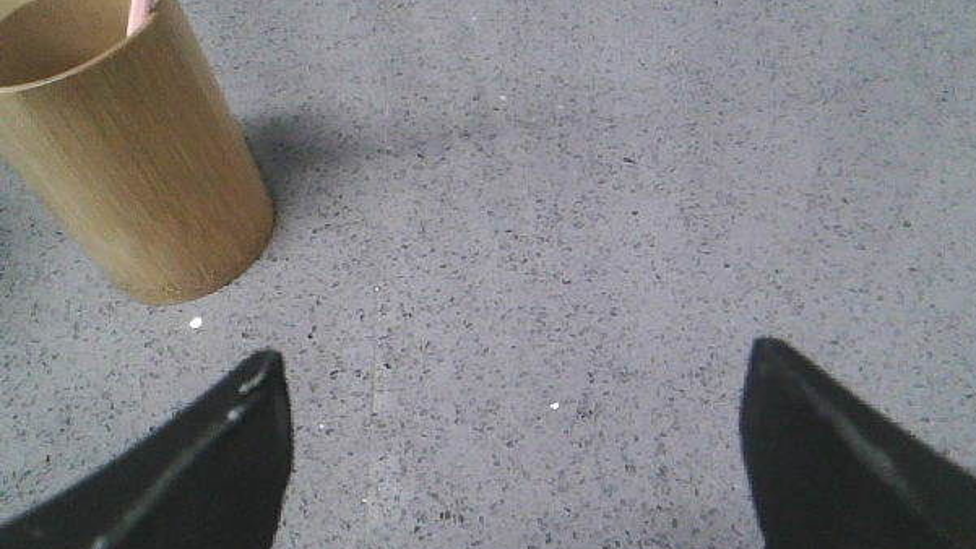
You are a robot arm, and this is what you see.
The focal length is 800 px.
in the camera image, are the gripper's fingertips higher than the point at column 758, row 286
No.

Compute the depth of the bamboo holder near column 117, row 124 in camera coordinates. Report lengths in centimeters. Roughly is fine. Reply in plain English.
28 centimeters, roughly.

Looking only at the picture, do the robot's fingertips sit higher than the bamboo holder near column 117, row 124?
No.

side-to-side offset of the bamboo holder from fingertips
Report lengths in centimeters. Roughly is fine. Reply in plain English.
14 centimeters left, approximately.

